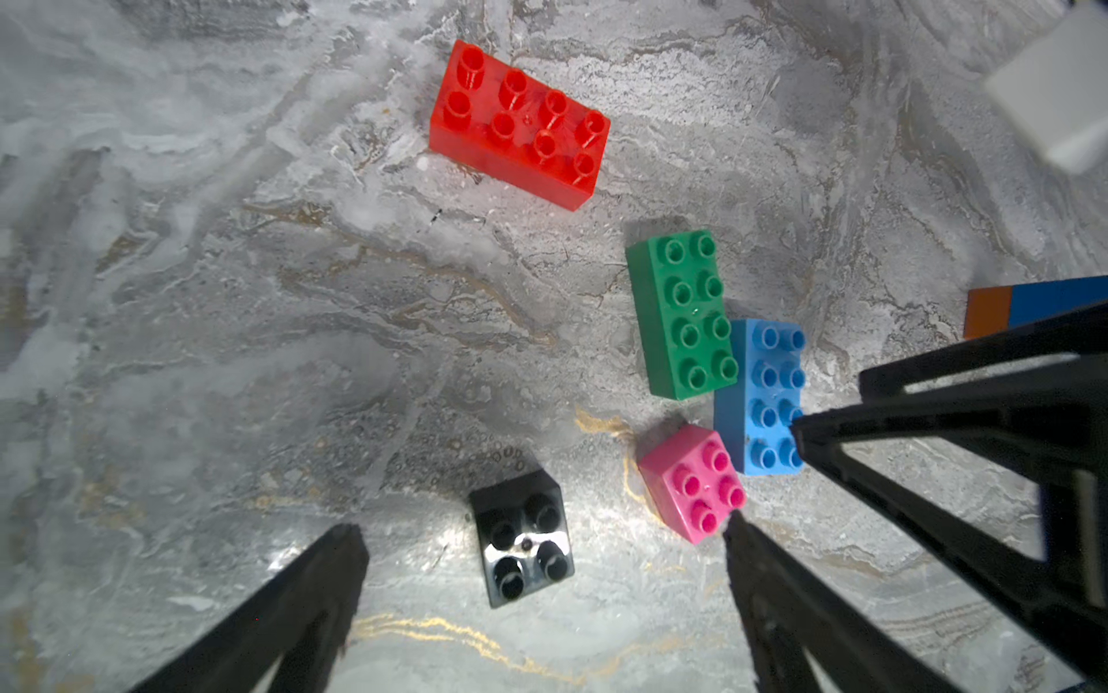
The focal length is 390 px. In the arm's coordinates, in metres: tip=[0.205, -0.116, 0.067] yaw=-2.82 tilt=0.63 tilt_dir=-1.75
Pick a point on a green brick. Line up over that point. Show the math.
Green brick: pixel (671, 263)
Spot straight below the gripper: (509, 495)
Gap right in the image ≈ 0.065 m
Gap up in the image ≈ 0.078 m
Image right, in the arm's axes = (cos(yaw), sin(yaw)) = (cos(-2.82), sin(-2.82)) = (-0.949, -0.316)
Image up, in the arm's axes = (-sin(yaw), cos(yaw)) = (0.316, -0.949)
Move = gap right · image right + gap up · image up = 0.065 · (-0.949, -0.316) + 0.078 · (0.316, -0.949) = (-0.037, -0.095) m
Goal = tip + move = (0.205, -0.116) + (-0.037, -0.095) = (0.168, -0.211) m
Distance to move = √((-0.037)² + (-0.095)²) = 0.102 m
Already lined up (within 0.02 m)? 0.102 ≥ 0.02, so no
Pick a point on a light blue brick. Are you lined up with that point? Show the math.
Light blue brick: pixel (759, 402)
Spot straight below the gripper: (509, 495)
Gap right in the image ≈ 0.114 m
Gap up in the image ≈ 0.024 m
Image right, in the arm's axes = (cos(yaw), sin(yaw)) = (cos(-2.82), sin(-2.82)) = (-0.949, -0.316)
Image up, in the arm's axes = (-sin(yaw), cos(yaw)) = (0.316, -0.949)
Move = gap right · image right + gap up · image up = 0.114 · (-0.949, -0.316) + 0.024 · (0.316, -0.949) = (-0.101, -0.059) m
Goal = tip + move = (0.205, -0.116) + (-0.101, -0.059) = (0.104, -0.175) m
Distance to move = √((-0.101)² + (-0.059)²) = 0.117 m
Lined up (within 0.02 m)? 0.117 ≥ 0.02, so no
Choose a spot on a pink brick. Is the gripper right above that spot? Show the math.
Pink brick: pixel (694, 484)
Spot straight below the gripper: (509, 495)
Gap right in the image ≈ 0.076 m
Gap up in the image ≈ -0.004 m
Image right, in the arm's axes = (cos(yaw), sin(yaw)) = (cos(-2.82), sin(-2.82)) = (-0.949, -0.316)
Image up, in the arm's axes = (-sin(yaw), cos(yaw)) = (0.316, -0.949)
Move = gap right · image right + gap up · image up = 0.076 · (-0.949, -0.316) + (-0.004) · (0.316, -0.949) = (-0.073, -0.020) m
Goal = tip + move = (0.205, -0.116) + (-0.073, -0.020) = (0.132, -0.136) m
Distance to move = √((-0.073)² + (-0.020)²) = 0.076 m
Lined up (within 0.02 m)? 0.076 ≥ 0.02, so no
